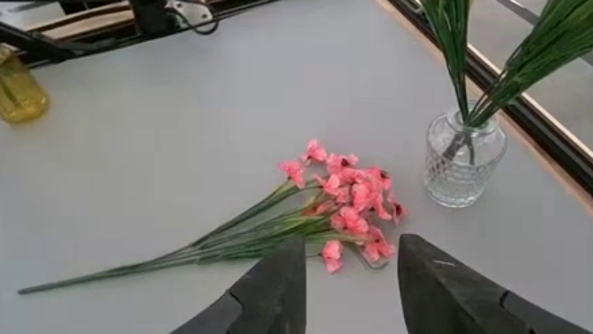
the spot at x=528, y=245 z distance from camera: 42 cm
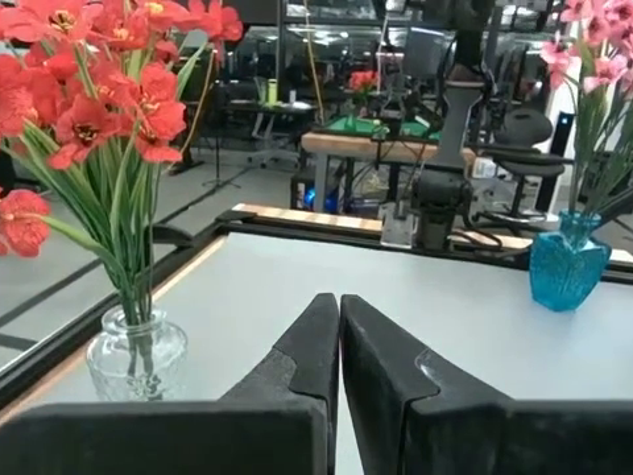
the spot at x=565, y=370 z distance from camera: 45 cm
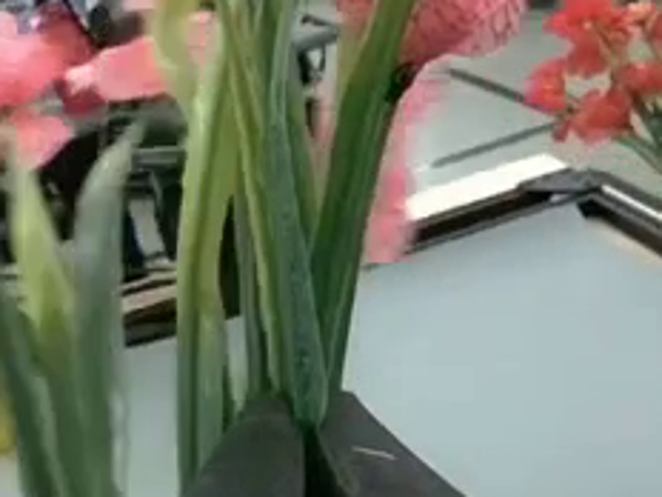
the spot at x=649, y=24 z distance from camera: 45 cm
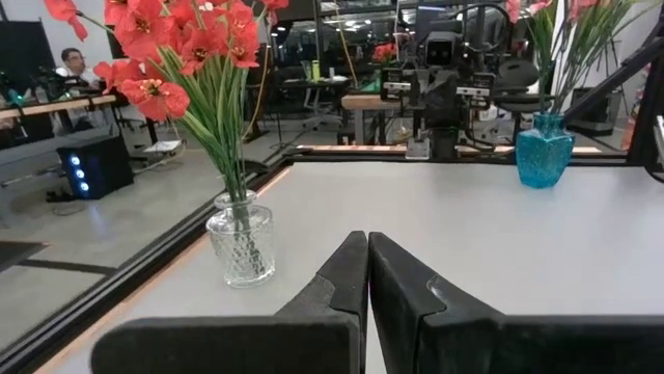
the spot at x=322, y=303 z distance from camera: 6 cm
